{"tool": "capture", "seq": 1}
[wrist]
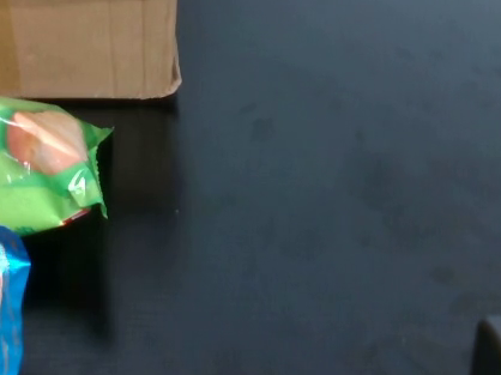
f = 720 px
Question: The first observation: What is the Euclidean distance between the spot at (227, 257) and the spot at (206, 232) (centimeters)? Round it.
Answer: 2 cm

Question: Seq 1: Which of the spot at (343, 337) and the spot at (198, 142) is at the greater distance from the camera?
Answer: The spot at (198, 142) is more distant.

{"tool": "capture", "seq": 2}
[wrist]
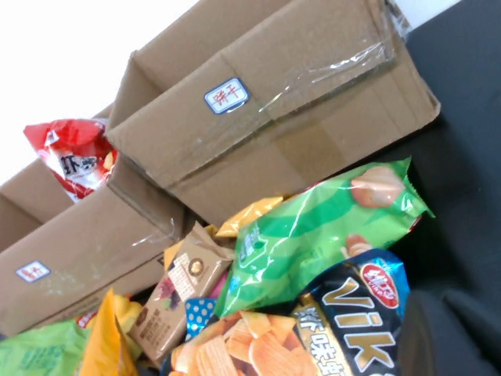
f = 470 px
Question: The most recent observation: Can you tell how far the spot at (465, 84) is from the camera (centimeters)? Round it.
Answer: Looks like 46 cm.

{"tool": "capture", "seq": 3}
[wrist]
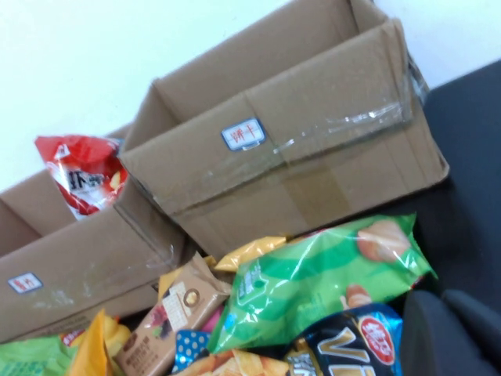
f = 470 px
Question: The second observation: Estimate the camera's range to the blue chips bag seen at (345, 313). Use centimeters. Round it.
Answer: About 34 cm.

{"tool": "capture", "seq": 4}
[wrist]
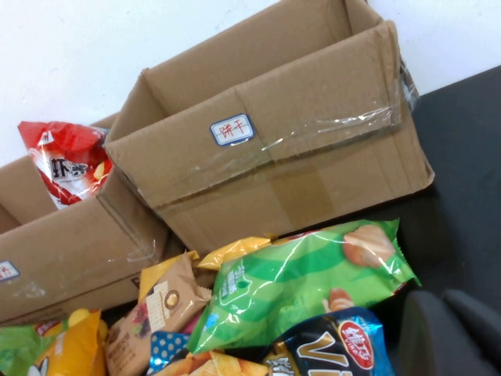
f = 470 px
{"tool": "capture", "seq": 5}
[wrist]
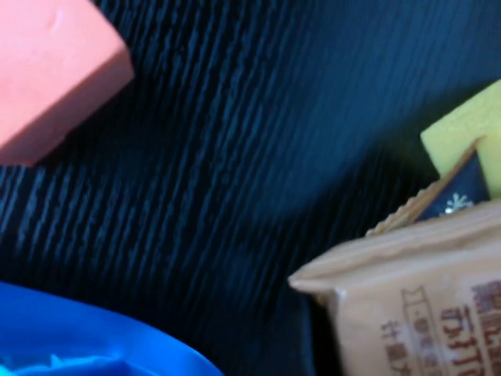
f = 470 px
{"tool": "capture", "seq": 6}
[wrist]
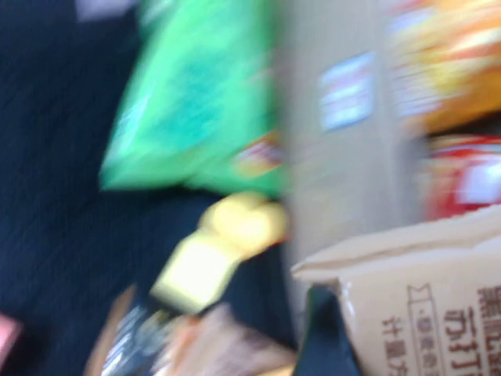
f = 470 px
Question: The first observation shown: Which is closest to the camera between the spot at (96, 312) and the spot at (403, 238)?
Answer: It looks like the spot at (96, 312) is nearer.

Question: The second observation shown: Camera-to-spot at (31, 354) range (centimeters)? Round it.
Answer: It's about 54 cm away.

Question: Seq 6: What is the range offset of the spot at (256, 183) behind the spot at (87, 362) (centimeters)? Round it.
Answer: The spot at (256, 183) is 5 cm farther back.

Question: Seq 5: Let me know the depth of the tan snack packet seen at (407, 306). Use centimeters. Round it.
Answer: Maybe 9 cm.

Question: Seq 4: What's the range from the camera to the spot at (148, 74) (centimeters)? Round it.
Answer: 60 cm.

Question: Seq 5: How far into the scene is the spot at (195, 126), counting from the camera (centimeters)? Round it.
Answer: The spot at (195, 126) sits about 12 cm away.

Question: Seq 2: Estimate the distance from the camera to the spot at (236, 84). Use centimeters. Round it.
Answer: Roughly 43 cm.

